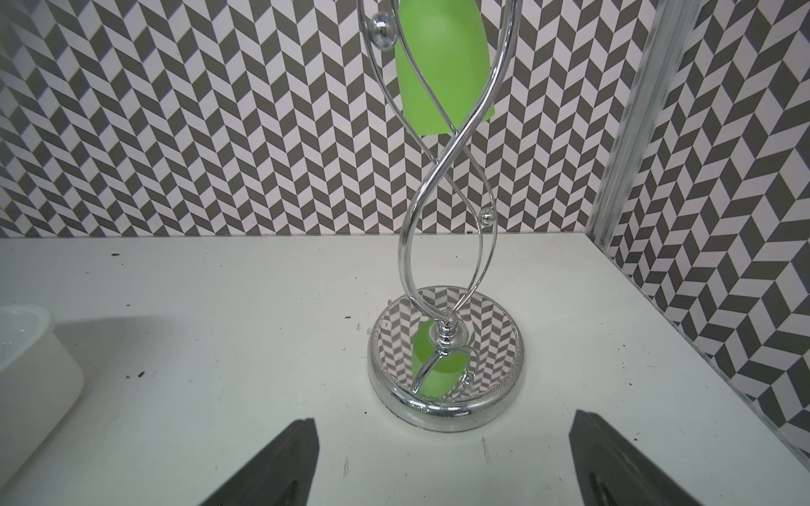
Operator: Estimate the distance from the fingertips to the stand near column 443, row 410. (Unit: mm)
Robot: 120 mm
